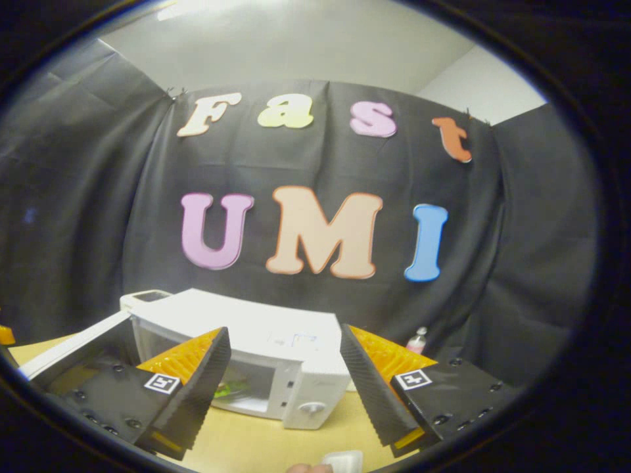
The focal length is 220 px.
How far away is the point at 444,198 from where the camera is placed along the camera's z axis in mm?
733

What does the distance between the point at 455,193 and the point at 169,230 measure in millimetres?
1173

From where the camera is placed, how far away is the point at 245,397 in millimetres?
308

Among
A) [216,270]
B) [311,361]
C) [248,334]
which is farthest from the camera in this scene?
[216,270]

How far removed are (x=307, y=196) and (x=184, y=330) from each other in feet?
1.895

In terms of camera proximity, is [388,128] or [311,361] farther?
[388,128]

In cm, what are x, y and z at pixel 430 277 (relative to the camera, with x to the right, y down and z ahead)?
(45.2, 17.4, 72.3)

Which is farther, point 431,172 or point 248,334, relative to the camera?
point 431,172

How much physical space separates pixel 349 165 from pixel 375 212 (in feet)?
0.706

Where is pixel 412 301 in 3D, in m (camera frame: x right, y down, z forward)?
(0.382, 0.277, 0.720)

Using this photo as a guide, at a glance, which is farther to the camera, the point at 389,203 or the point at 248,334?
the point at 389,203

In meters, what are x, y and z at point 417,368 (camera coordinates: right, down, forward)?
(0.057, 0.076, 0.080)

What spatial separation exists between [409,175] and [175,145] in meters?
1.026

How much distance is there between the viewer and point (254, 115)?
73.9cm

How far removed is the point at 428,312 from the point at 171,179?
4.064 ft

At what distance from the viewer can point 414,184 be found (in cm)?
73.6

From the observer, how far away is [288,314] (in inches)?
19.16

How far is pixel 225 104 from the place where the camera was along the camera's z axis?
0.753 meters

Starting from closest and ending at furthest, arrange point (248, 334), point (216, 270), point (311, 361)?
point (311, 361) → point (248, 334) → point (216, 270)

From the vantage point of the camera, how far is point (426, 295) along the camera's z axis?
0.721 meters

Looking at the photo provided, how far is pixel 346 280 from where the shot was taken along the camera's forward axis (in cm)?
71.4

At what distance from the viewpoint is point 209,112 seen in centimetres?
75.4

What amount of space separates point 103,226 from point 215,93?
2.979 feet
